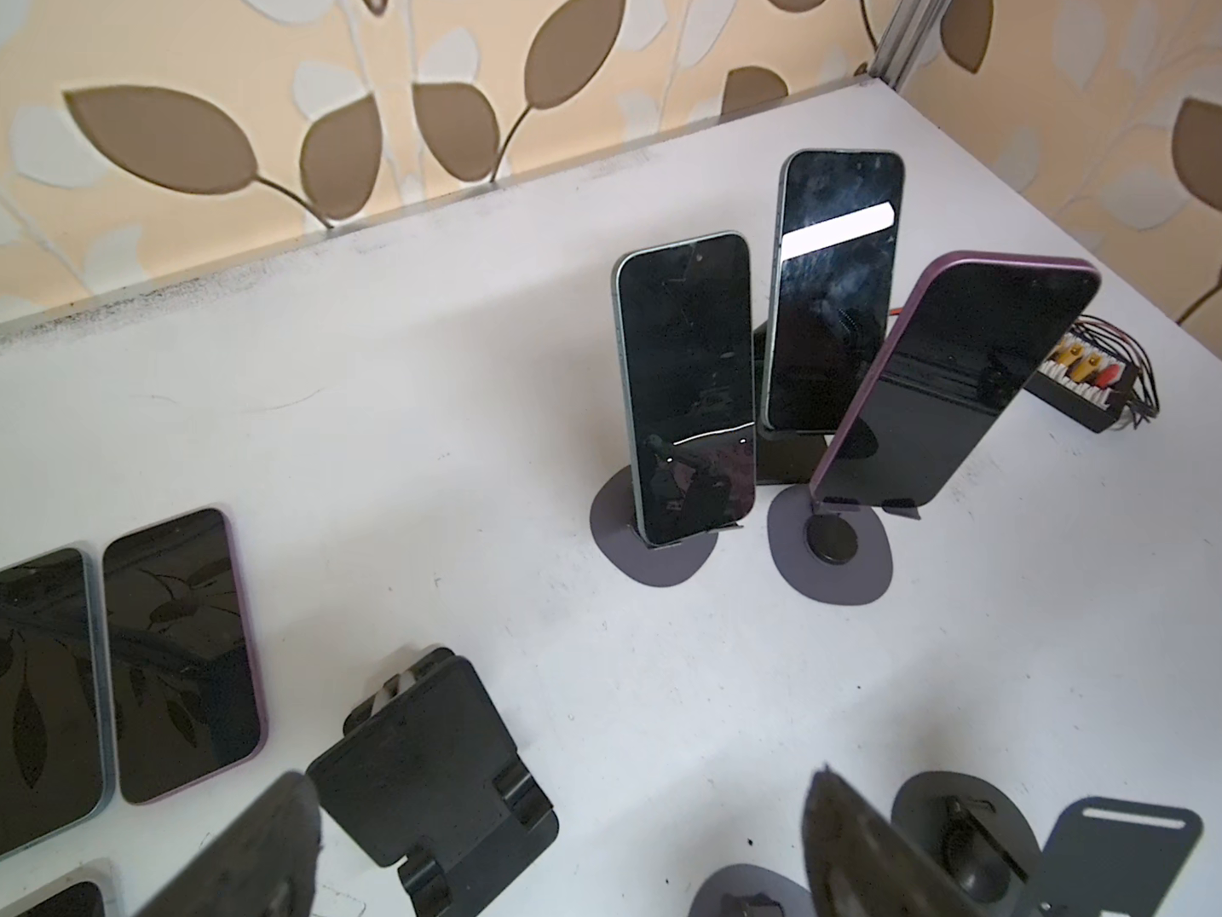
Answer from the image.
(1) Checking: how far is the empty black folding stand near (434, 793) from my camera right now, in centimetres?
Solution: ~23.3cm
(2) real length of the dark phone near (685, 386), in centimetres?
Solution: ~14.5cm
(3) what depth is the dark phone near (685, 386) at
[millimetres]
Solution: ~291mm
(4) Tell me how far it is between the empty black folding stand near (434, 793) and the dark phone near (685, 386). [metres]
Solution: ~0.209m
